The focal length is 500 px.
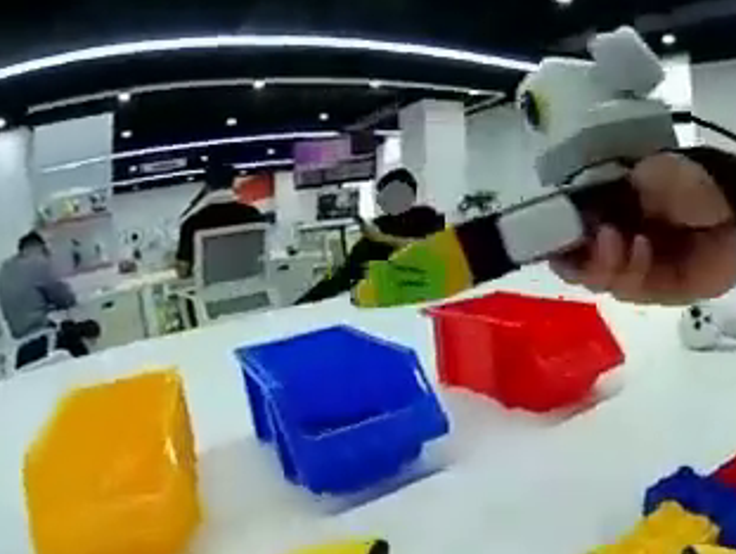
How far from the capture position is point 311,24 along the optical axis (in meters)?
3.88

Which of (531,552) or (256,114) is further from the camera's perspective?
(256,114)

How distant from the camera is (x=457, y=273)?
0.21 meters

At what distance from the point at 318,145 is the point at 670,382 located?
3.28 metres

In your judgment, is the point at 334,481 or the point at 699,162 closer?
the point at 699,162

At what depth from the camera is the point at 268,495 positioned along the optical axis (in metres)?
0.33

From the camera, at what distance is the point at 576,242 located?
0.20 metres

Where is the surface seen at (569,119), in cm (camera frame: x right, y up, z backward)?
(9.5, 8.0, -22.5)

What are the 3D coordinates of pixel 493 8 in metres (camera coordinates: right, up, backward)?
(0.918, 2.349, -3.796)

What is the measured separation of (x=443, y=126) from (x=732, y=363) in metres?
6.01

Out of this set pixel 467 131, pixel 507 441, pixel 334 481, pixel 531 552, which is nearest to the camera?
pixel 531 552

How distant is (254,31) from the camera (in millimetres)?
3726

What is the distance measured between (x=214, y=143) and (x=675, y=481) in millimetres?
6164

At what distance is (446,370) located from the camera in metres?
0.50

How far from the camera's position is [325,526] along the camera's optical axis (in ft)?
0.94

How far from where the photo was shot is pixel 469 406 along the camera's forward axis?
0.44 m

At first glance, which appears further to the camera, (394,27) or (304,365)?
(394,27)

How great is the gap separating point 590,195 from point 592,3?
4.48 meters

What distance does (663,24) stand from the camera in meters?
3.59

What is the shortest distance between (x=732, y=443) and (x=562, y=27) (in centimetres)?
485.5

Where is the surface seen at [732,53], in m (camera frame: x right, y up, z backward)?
(3.521, 2.490, -3.777)

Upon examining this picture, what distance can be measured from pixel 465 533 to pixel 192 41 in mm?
4114

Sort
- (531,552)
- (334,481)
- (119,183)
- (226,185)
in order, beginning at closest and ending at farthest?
(531,552) < (334,481) < (226,185) < (119,183)
